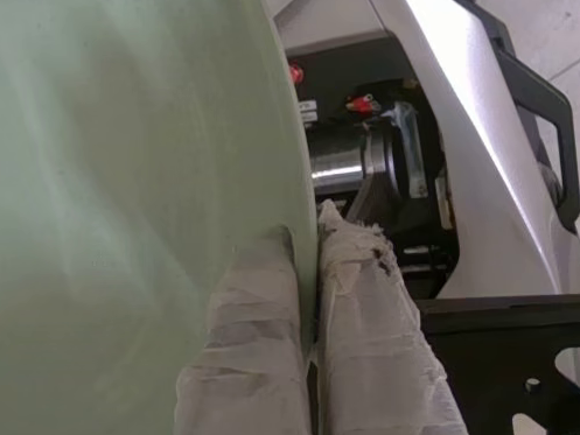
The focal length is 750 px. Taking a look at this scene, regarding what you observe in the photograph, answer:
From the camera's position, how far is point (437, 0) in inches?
33.46

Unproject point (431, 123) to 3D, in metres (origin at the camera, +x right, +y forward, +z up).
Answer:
(0.162, 0.889, 0.107)

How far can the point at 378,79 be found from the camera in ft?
2.95

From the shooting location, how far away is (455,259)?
926mm

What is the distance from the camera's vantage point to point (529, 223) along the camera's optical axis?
851mm

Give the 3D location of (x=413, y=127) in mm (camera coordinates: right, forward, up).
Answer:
(150, 942, 108)

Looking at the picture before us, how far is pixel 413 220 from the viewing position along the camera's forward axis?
0.98m

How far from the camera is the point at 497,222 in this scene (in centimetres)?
87.3

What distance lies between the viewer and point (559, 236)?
2.885 feet

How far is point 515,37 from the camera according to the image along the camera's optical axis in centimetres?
105.9

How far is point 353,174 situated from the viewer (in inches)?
37.76
